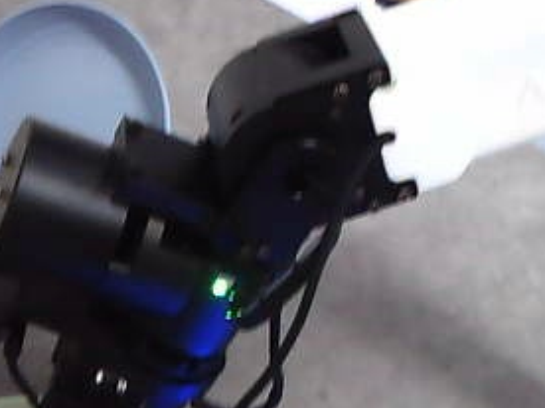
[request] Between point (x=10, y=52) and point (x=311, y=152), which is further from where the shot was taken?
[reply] point (x=10, y=52)
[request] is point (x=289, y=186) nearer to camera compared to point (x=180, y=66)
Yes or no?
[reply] yes
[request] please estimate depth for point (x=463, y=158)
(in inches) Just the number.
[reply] 13.0
